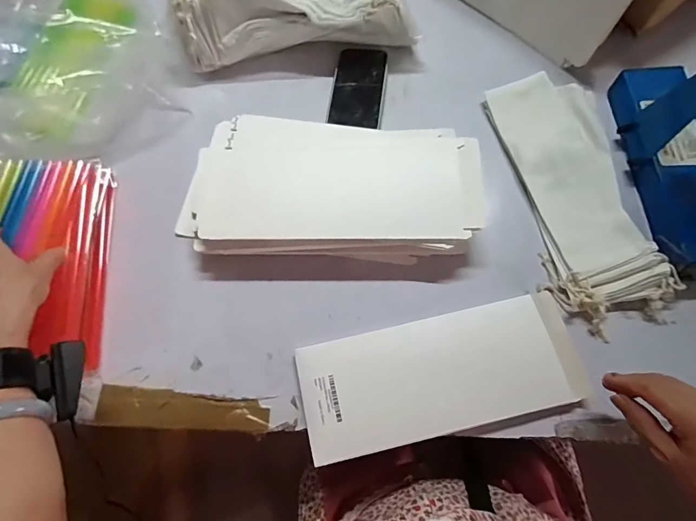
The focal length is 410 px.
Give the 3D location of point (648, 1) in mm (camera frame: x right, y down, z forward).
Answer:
(412, -356, 558)

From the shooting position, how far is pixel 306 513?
20.57 inches

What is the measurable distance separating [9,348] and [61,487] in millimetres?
125

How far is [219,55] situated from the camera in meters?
0.613

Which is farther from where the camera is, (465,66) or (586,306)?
(465,66)

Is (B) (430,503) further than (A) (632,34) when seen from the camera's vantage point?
No

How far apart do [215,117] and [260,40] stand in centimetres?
13.3

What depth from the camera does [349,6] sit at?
0.575 metres

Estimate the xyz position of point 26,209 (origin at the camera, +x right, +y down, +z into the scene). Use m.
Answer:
(-0.385, -0.061, 0.488)

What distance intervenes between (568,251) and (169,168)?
0.535m

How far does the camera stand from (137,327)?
49.8 centimetres

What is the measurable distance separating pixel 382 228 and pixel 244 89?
1.071 feet

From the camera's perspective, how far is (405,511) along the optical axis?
420 mm

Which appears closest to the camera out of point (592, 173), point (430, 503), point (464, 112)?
point (430, 503)

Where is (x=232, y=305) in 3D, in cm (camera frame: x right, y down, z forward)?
(-14.3, 5.5, 50.2)

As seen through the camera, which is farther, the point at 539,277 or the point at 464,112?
the point at 464,112

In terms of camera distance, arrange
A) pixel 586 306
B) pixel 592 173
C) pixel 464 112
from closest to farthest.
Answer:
pixel 586 306, pixel 592 173, pixel 464 112

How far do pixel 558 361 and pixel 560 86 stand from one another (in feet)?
1.297

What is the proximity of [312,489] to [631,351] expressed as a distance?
0.435 metres

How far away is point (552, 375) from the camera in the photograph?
44.0 cm

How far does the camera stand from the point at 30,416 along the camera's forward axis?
337 mm

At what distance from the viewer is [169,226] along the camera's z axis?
21.31 inches

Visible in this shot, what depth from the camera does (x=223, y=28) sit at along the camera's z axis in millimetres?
590
